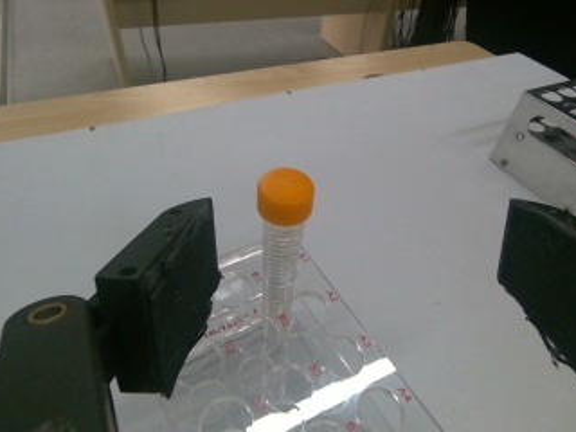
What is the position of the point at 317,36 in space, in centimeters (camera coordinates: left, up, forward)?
(-18.0, 106.4, 230.9)

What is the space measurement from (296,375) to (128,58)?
173.0cm

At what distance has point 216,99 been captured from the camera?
451 millimetres

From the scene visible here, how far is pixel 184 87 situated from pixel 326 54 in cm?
184.9

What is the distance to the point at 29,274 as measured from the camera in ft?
0.828

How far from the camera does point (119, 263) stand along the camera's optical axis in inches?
2.77

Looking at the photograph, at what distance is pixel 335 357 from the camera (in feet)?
0.496

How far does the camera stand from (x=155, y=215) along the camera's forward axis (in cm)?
29.4

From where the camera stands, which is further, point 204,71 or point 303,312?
point 204,71

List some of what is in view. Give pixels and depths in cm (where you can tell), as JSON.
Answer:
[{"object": "orange-capped tube", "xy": [285, 243], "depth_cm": 15.2}, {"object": "clear rack", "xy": [297, 369]}]

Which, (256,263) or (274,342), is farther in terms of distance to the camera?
(256,263)

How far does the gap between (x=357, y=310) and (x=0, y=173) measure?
288 millimetres

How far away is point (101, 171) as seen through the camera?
1.063ft

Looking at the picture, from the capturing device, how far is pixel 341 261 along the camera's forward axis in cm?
27.2

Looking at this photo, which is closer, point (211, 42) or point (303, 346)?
point (303, 346)

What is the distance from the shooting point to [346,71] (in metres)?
0.525

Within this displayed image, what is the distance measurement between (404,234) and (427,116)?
19.0 cm

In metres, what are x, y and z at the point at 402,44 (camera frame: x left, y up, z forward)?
(-0.529, 0.793, 1.761)
